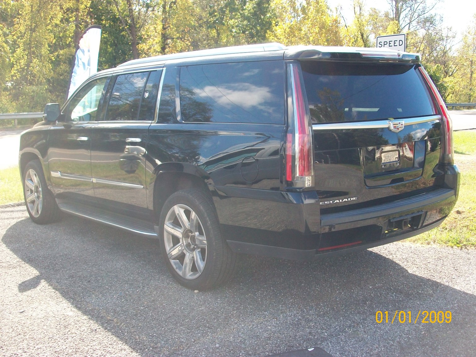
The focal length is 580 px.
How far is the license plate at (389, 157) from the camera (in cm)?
416.8
